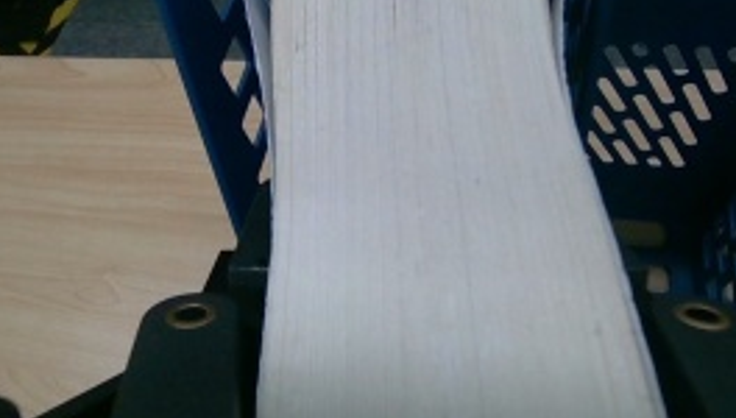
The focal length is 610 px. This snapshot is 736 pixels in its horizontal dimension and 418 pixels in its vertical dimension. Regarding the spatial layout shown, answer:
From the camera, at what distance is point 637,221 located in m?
0.33

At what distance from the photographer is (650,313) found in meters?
0.07

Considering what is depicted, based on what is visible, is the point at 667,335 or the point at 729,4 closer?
the point at 667,335

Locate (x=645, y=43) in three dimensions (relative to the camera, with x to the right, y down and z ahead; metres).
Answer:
(0.102, -0.061, 0.220)

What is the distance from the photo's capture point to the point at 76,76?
45.8 centimetres

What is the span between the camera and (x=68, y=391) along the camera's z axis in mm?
346

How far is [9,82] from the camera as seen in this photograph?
468 millimetres

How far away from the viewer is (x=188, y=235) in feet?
1.24

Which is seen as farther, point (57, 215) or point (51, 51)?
point (51, 51)

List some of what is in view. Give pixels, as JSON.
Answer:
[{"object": "thick book", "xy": [422, 188]}]

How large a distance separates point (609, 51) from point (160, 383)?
21.5 cm

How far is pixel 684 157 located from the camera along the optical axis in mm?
276

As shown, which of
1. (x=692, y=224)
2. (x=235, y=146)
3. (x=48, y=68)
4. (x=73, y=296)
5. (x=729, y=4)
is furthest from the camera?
(x=48, y=68)

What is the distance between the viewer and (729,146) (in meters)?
0.26

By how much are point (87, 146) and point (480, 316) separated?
418 mm

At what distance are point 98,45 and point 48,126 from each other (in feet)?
3.36

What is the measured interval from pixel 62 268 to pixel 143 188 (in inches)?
2.79

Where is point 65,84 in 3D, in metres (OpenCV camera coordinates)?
(-0.234, -0.096, 0.457)
